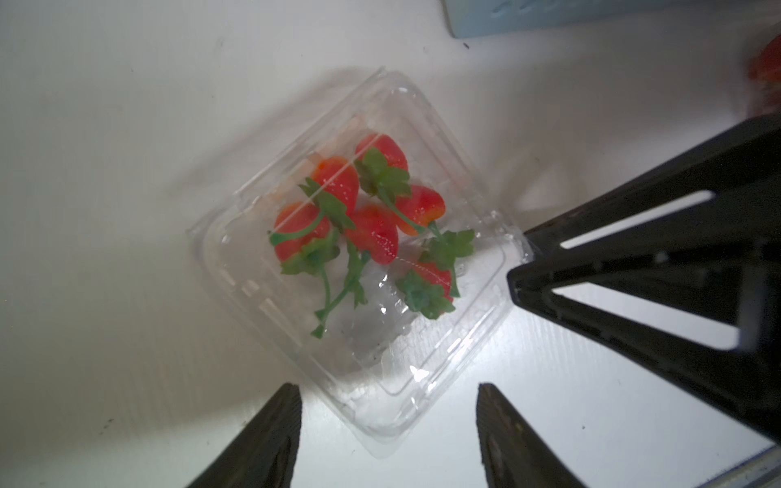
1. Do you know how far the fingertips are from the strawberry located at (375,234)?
I'd put it at 6.1 cm.
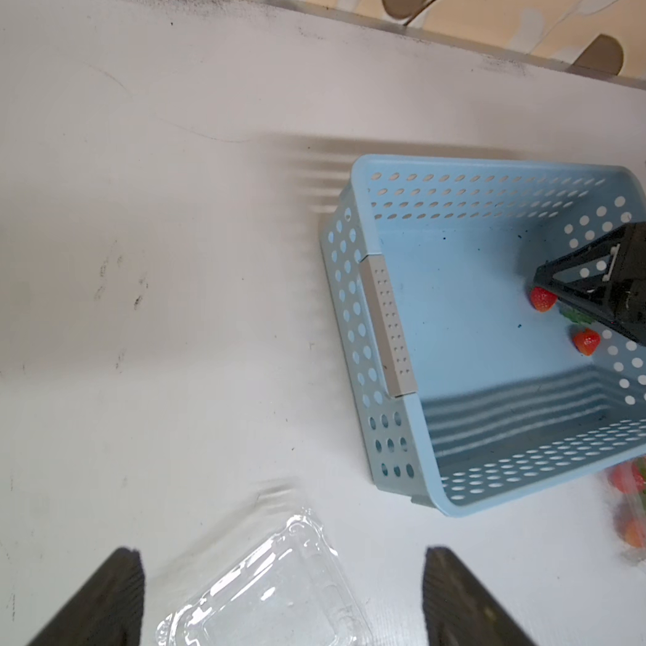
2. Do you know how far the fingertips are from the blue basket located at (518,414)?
I'd put it at 32.6 cm.
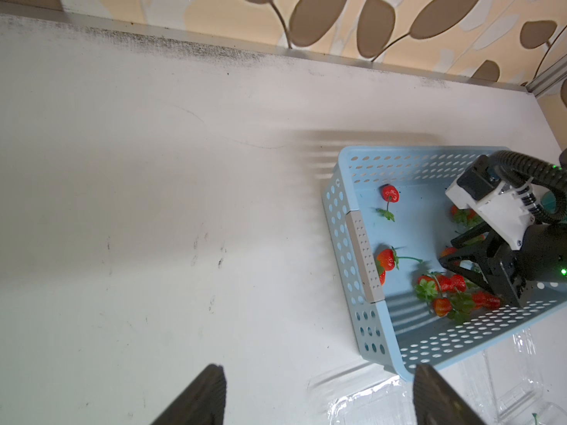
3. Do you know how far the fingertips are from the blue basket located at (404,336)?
I'd put it at 24.7 cm.
